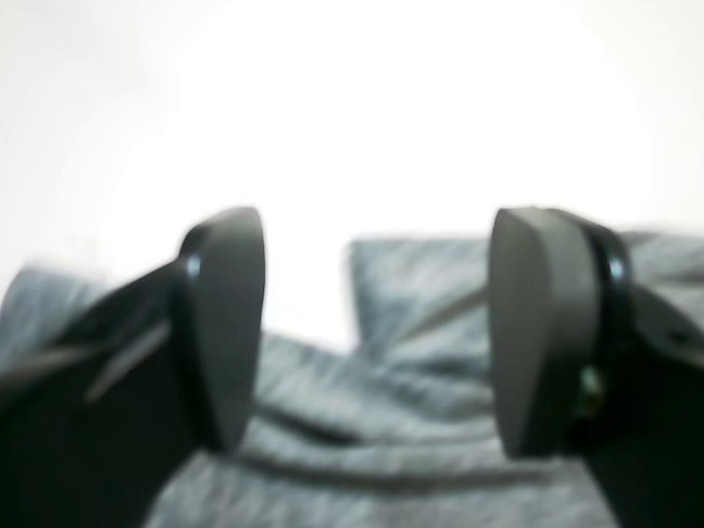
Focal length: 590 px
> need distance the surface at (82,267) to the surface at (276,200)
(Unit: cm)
7.5 cm.
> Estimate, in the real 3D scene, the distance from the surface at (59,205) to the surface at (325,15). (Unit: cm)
15.2 cm.
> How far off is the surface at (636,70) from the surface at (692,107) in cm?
3.3 cm.
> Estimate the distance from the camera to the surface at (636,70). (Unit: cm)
29.3 cm.
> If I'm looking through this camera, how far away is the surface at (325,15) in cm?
29.1 cm.
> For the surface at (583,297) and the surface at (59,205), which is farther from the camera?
The surface at (59,205).
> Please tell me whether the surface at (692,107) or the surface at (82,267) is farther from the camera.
The surface at (692,107).
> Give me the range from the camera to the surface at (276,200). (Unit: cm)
23.7 cm.
